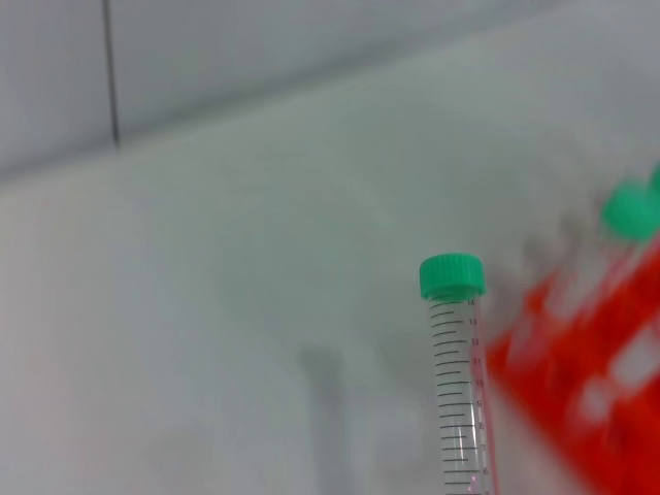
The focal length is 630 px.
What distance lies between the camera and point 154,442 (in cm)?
24.4

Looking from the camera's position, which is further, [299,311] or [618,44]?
[618,44]

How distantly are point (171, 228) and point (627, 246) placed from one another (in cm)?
20.1

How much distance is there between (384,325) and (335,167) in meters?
0.105

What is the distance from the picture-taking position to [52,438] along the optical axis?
9.34 inches

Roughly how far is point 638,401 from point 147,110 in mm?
288

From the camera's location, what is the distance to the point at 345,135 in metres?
0.381

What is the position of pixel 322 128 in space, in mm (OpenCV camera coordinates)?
(-1, -74, 380)

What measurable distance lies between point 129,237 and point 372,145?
157mm

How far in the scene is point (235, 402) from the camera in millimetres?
261

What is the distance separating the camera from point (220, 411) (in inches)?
10.14

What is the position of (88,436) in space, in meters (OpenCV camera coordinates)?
(-0.089, 0.070, 0.240)

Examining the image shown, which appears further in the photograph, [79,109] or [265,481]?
[79,109]

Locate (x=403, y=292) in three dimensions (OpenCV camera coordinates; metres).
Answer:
(0.041, 0.021, 0.317)

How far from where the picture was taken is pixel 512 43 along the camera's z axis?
19.37 inches

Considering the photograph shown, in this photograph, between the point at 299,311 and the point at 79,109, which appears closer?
the point at 299,311

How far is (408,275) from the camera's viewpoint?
325 mm

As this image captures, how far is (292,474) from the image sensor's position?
248 millimetres

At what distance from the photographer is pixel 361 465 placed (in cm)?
25.7

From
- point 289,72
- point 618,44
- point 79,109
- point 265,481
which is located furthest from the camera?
point 618,44

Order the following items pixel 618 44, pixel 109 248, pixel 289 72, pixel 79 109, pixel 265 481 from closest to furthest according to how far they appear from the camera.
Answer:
pixel 265 481
pixel 109 248
pixel 79 109
pixel 289 72
pixel 618 44

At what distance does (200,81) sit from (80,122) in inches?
2.78

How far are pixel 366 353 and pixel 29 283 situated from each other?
0.152 metres
